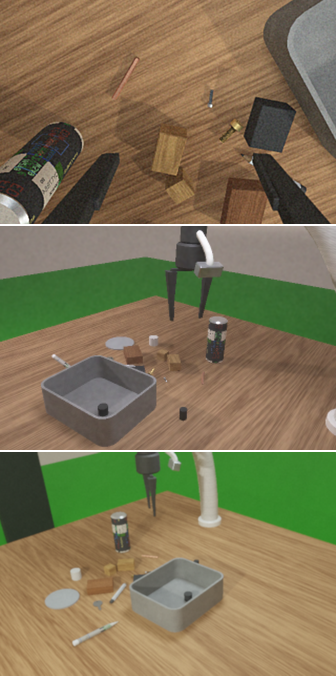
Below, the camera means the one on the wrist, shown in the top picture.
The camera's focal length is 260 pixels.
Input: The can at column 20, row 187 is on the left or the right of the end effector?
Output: left
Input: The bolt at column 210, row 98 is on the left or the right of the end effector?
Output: right
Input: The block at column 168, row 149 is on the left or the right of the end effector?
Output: left
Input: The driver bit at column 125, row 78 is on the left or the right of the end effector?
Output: left
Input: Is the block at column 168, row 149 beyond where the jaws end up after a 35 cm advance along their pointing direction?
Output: no
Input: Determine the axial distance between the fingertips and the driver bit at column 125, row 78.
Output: 0.18 m
